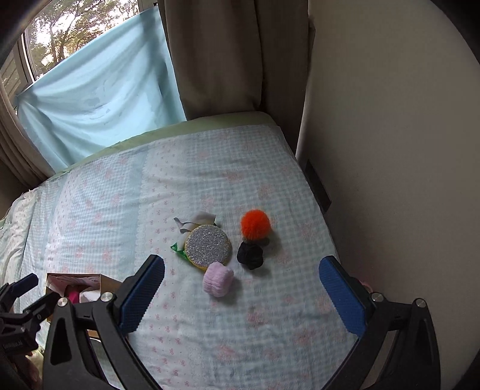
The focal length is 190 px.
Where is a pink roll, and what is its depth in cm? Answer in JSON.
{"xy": [218, 279], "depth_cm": 34.0}
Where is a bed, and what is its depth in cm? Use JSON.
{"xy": [240, 168], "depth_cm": 55.5}
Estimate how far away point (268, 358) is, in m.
0.286
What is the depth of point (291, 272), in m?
0.387
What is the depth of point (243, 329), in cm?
32.8
